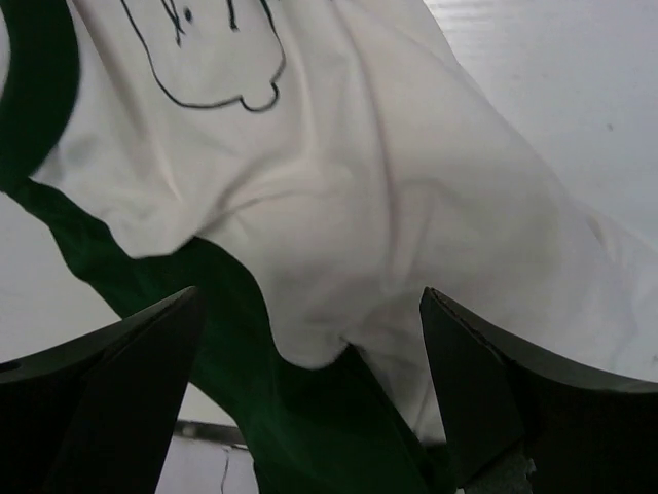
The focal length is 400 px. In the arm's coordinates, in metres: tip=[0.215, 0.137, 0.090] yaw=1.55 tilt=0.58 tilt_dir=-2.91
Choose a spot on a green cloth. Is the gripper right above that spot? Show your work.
Green cloth: pixel (323, 431)
Where the gripper would land: (341, 238)
Offset right in the image ≈ -0.001 m
Offset up in the image ≈ -0.090 m
Image right, in the arm's axes = (cos(yaw), sin(yaw)) = (cos(1.55), sin(1.55)) = (0.021, 1.000)
Image up, in the arm's axes = (-sin(yaw), cos(yaw)) = (-1.000, 0.021)
Move = offset right · image right + offset up · image up = -0.001 · (0.021, 1.000) + (-0.090) · (-1.000, 0.021) = (0.090, -0.003) m
Goal = tip + move = (0.215, 0.137) + (0.090, -0.003) = (0.305, 0.134) m
Distance to move = √(0.090² + (-0.003)²) = 0.090 m
Lined up (within 0.02 m)? 0.090 ≥ 0.02, so no
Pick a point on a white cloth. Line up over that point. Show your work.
White cloth: pixel (325, 144)
Where the gripper would land: (341, 238)
Offset right in the image ≈ -0.006 m
Offset up in the image ≈ 0.051 m
Image right, in the arm's axes = (cos(yaw), sin(yaw)) = (cos(1.55), sin(1.55)) = (0.021, 1.000)
Image up, in the arm's axes = (-sin(yaw), cos(yaw)) = (-1.000, 0.021)
Move = offset right · image right + offset up · image up = -0.006 · (0.021, 1.000) + 0.051 · (-1.000, 0.021) = (-0.051, -0.005) m
Goal = tip + move = (0.215, 0.137) + (-0.051, -0.005) = (0.164, 0.132) m
Distance to move = √((-0.051)² + (-0.005)²) = 0.051 m
Lined up to begin with (within 0.02 m)? 0.051 ≥ 0.02, so no
